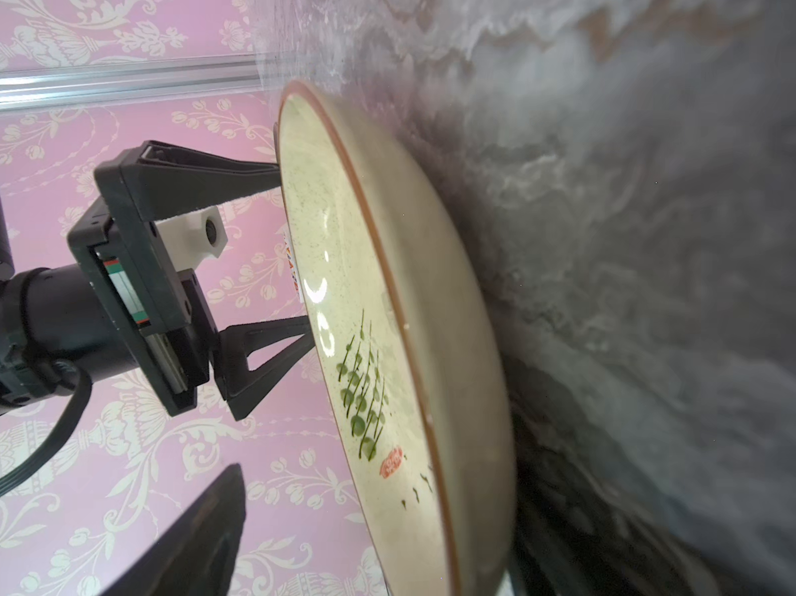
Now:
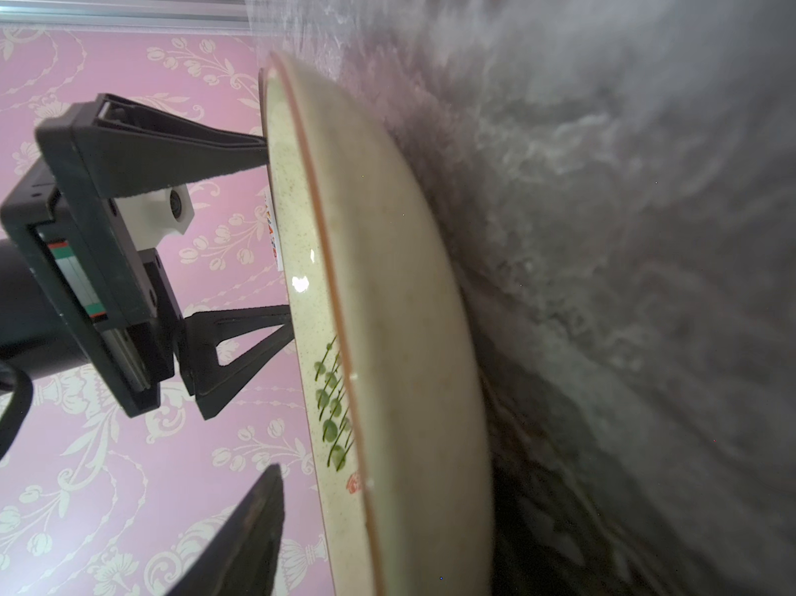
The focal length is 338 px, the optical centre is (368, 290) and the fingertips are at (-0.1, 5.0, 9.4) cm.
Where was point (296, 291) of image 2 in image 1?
[314, 302]
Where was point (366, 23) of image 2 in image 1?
[366, 84]
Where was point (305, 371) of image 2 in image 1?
[328, 374]
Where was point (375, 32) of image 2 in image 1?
[374, 92]
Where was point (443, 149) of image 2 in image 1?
[440, 185]
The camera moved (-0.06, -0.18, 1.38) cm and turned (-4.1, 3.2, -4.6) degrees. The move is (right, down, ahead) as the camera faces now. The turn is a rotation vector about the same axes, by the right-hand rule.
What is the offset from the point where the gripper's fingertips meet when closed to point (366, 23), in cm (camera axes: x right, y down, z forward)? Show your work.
In image 1: (366, 84)
Lens distortion: small
Corrected for the turn = (366, 84) rotated by (4.1, -3.2, 4.6) degrees = (365, 49)
Shift in y = 49 − 23 = 26 px
Pixels from centre = 49 − 290 = -241 px
Depth = (focal length × move down − pixels from centre × move ahead) / shift = (338 × (-0.18) − (-241) × 1.38) / 26 = (-60.84 − (-332.58)) / 26 = 271.74 / 26 = 10.5 cm
Right of the camera ≈ -0.1 cm
Down from the camera ≈ -7.8 cm
From the fingertips = (right, down, depth) − fingertips = (-0.1, -7.8, 10.5) − (-0.1, 5.0, 9.4) = (0.0, -12.8, 1.1) cm
Is that point where the fingertips would close? no
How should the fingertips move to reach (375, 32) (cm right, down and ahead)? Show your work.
In image 1: (374, 92)
Lens distortion: small
Corrected for the turn = (374, 92) rotated by (4.1, -3.2, 4.6) degrees = (373, 59)
Shift in y = 59 − 32 = 27 px
Pixels from centre = 59 − 290 = -231 px
Depth = (focal length × move down − pixels from centre × move ahead) / shift = (338 × (-0.18) − (-231) × 1.38) / 27 = (-60.84 − (-318.78)) / 27 = 257.94 / 27 = 9.6 cm
Right of the camera ≈ 0.2 cm
Down from the camera ≈ -6.9 cm
From the fingertips = (right, down, depth) − fingertips = (0.2, -6.9, 9.6) − (-0.1, 5.0, 9.4) = (0.3, -11.9, 0.2) cm
Is that point where the fingertips would close? no
